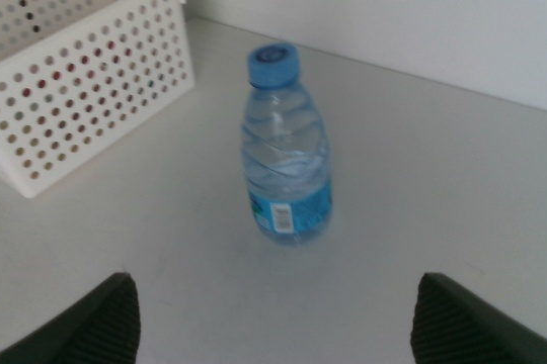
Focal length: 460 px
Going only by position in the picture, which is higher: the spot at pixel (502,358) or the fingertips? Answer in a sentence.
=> The fingertips are higher in the picture.
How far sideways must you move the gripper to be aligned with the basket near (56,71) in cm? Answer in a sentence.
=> Measured sideways from the fingers, the position of the basket is 19.3cm to the left.
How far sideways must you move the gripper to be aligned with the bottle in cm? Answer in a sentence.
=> Measured sideways from the fingers, the position of the bottle is 1.6cm to the right.
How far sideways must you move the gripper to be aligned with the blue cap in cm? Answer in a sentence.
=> Measured sideways from the fingers, the position of the blue cap is 0.7cm to the right.
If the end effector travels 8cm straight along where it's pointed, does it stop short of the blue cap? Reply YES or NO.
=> YES
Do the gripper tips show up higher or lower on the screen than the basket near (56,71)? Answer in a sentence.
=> The gripper tips are lower in the photo.
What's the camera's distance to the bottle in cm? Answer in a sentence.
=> Relative to the camera, the bottle sits at a depth of 30.5cm.
